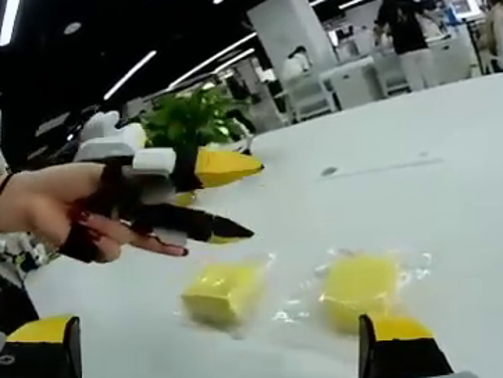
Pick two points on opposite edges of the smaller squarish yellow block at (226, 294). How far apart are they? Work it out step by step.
True span: about 9.2 cm
Edge pixels: (184, 293), (256, 296)
Span in the image = sqrt((256 - 184)^2 + (296 - 293)^2) = 72 px
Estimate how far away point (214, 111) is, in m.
0.883
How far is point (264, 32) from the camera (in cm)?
507.1
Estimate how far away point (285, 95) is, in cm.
363.0
